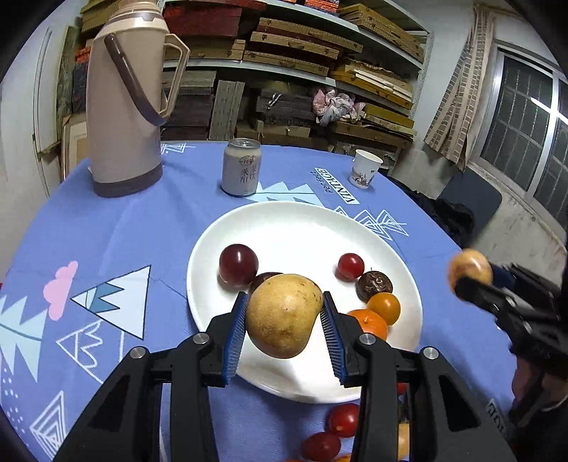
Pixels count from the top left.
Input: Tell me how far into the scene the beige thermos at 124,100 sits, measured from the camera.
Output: 0.208 metres.
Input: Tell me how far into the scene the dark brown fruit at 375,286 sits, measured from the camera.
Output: 0.227 metres.
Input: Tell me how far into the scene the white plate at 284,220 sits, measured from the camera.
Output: 0.299 metres.
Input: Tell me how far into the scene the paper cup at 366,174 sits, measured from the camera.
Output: 0.484 metres.
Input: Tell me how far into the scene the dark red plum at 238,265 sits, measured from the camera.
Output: 0.194 metres.
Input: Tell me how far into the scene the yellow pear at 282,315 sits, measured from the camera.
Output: 0.093 metres.
